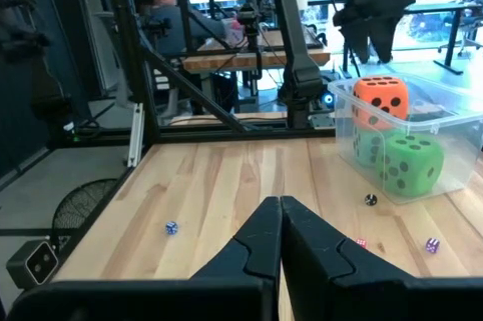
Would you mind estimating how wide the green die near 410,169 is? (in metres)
approximately 0.087 m

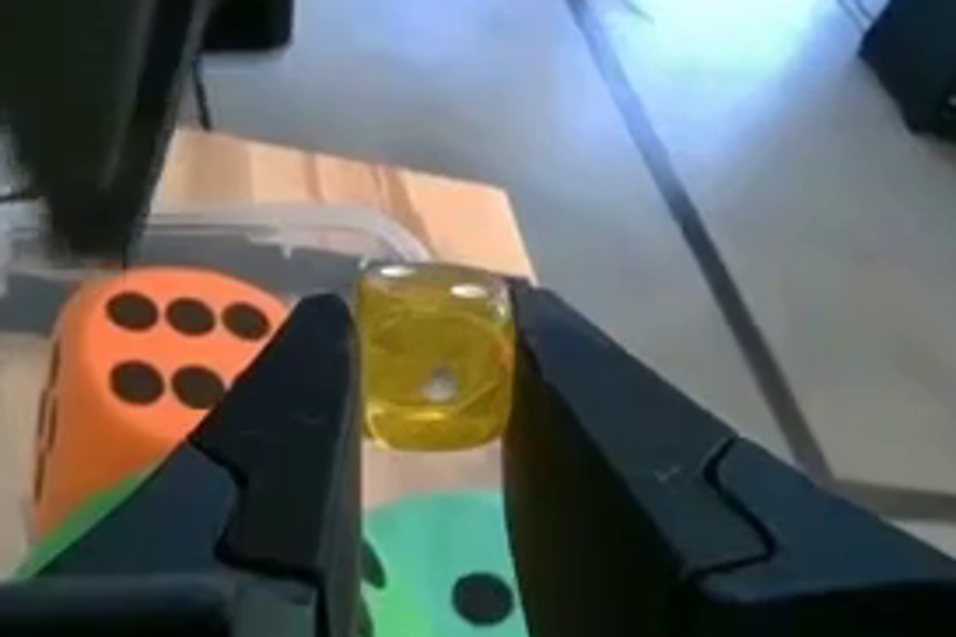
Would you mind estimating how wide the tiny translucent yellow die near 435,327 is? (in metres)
approximately 0.012 m

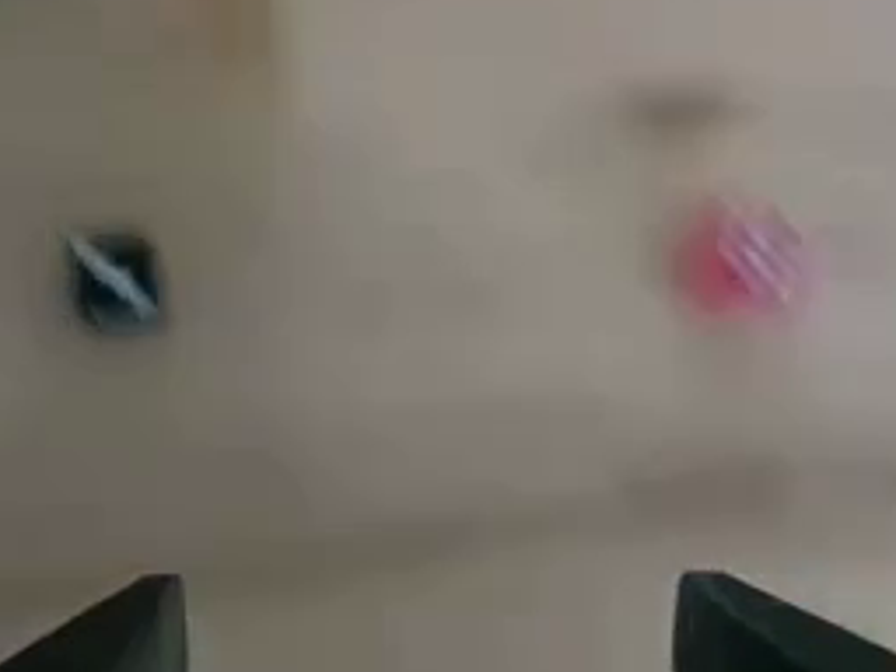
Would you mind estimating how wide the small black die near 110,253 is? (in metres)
approximately 0.015 m

